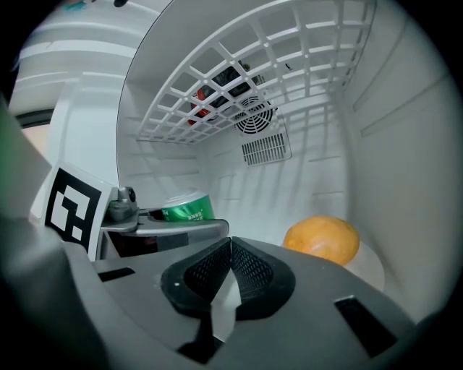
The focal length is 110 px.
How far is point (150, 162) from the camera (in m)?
0.192
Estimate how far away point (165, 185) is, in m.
0.216
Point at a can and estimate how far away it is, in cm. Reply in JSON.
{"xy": [193, 206], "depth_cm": 11.3}
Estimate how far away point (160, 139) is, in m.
0.201
